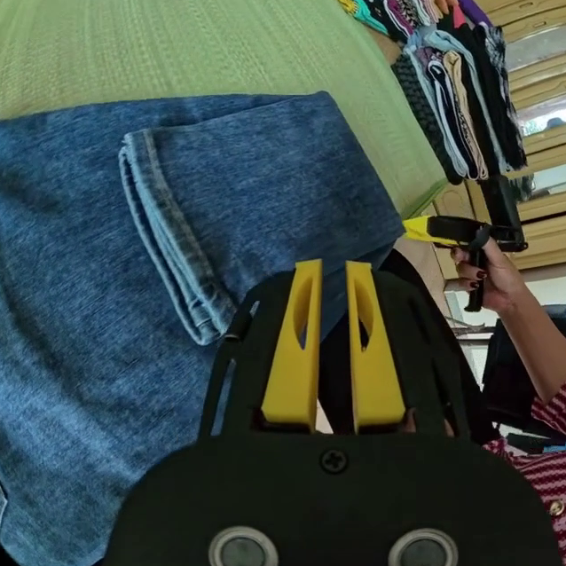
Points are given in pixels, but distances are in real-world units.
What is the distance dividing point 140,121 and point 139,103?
0.021 meters

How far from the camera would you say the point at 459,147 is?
1.628 feet

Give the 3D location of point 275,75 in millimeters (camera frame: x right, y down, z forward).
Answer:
(-26, -293, 286)

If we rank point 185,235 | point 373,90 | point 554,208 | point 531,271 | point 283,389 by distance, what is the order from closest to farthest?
point 283,389
point 185,235
point 373,90
point 554,208
point 531,271

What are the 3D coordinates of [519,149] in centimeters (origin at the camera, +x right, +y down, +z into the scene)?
(56.4, -33.7, 37.2)

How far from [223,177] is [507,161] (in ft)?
2.253

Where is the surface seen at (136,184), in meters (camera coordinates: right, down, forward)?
(-0.123, -0.077, 0.180)

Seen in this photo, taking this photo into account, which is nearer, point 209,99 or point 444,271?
point 209,99

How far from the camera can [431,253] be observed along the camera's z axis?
5.303 feet

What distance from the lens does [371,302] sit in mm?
93

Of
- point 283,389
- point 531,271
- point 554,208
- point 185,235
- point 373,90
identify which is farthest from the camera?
point 531,271

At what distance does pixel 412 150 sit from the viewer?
1.522ft

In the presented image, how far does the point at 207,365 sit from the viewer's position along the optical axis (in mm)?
195

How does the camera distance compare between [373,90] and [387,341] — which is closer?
[387,341]

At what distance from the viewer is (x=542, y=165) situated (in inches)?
30.71

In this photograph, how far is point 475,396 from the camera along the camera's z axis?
9.87 inches

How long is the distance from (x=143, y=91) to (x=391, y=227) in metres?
0.334

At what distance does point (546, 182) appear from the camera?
0.849 meters

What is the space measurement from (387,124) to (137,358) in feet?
1.836

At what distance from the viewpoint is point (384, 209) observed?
294mm

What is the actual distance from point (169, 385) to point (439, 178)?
2.235ft

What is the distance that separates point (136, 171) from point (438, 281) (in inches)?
78.40
